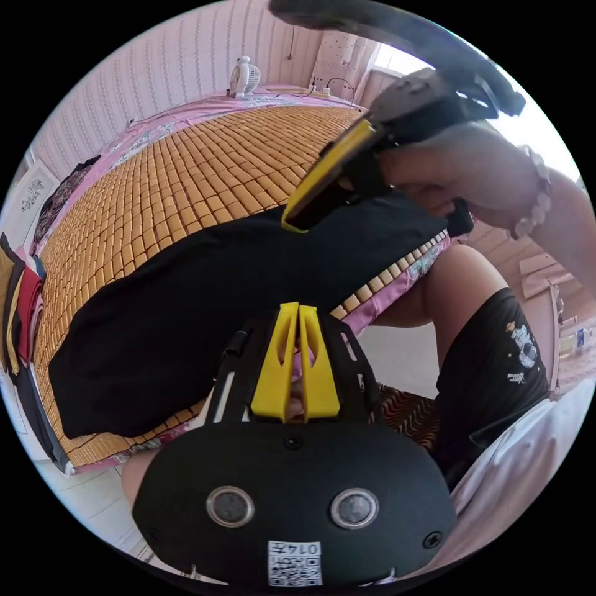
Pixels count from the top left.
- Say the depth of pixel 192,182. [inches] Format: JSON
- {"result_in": 12.6}
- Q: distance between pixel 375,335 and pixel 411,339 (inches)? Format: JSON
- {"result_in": 11.5}
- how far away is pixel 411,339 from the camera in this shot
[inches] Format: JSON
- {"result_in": 40.5}
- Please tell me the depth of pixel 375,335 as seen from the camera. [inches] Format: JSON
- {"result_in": 39.8}
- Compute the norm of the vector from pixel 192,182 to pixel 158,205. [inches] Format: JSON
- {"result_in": 4.0}
